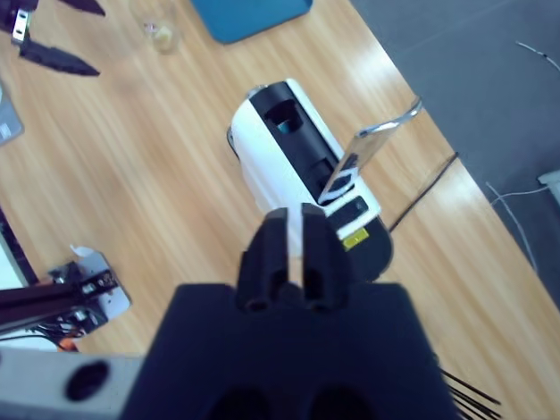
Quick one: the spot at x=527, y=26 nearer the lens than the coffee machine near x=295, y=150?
No.
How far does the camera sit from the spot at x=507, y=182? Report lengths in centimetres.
140.4
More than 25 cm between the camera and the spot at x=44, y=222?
Yes.
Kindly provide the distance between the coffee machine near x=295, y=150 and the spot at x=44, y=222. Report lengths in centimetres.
45.4
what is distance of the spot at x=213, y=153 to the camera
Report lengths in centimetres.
50.6
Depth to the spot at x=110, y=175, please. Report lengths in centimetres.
48.0
